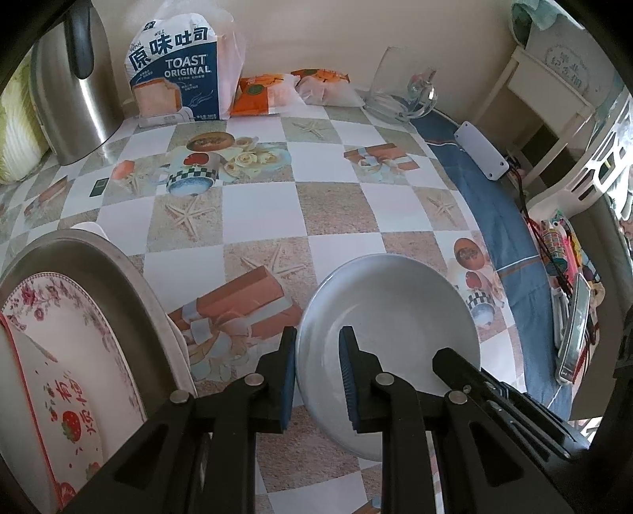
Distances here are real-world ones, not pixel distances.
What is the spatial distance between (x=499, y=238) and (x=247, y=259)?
0.313 m

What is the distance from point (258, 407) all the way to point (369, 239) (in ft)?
0.545

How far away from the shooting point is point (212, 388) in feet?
0.436

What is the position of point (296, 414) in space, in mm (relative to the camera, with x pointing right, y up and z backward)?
(-13, -92, -137)

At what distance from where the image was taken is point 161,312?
0.090 metres

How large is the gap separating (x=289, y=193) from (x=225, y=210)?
0.189ft

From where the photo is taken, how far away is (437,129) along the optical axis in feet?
1.104

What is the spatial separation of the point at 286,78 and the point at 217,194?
0.189 metres

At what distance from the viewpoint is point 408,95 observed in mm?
269

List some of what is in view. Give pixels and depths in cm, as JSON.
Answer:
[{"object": "table", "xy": [256, 220], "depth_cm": 18.9}, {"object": "white bowl", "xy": [389, 317], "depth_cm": 15.4}]

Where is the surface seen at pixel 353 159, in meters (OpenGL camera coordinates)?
(0.042, 0.124, -0.246)

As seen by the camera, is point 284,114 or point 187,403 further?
point 284,114

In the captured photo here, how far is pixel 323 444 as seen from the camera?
0.430 feet

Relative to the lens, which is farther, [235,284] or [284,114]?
[284,114]

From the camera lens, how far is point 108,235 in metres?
0.153

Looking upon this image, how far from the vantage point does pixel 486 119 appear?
1.299ft

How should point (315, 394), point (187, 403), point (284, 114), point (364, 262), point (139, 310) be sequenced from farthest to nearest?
point (284, 114), point (364, 262), point (315, 394), point (139, 310), point (187, 403)

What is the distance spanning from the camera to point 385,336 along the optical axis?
0.152 metres
